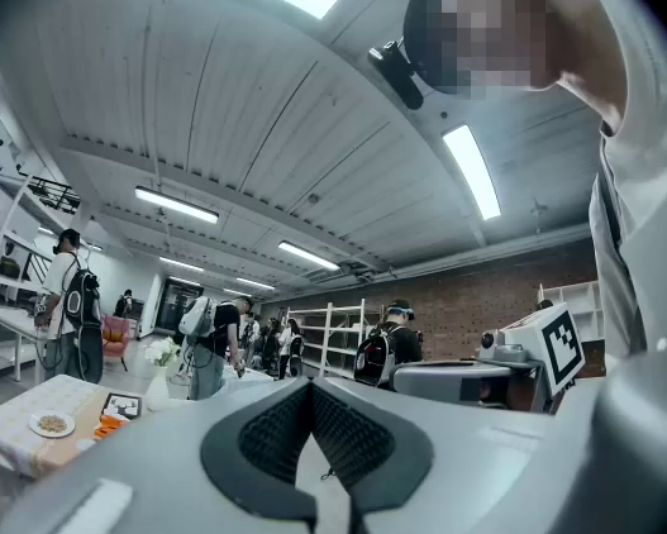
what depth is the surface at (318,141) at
164.9 centimeters
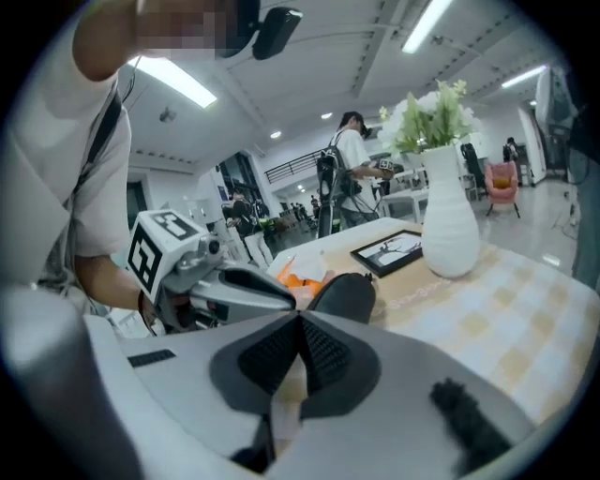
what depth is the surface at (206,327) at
13.5 centimeters
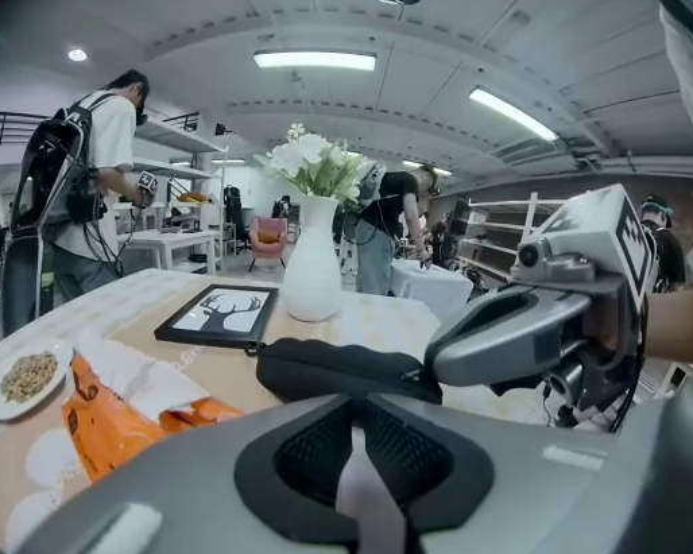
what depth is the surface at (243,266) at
331.0 centimeters
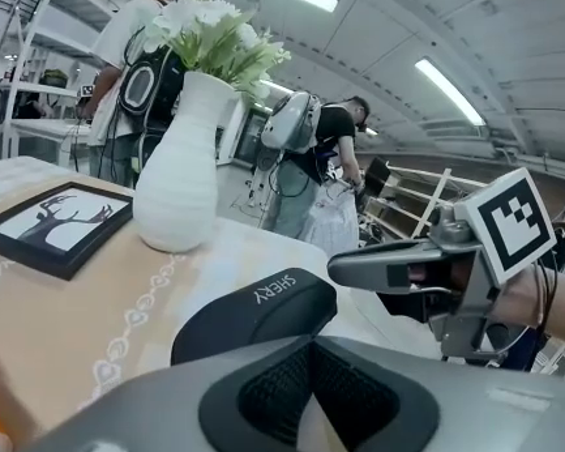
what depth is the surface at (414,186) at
360.3 centimeters
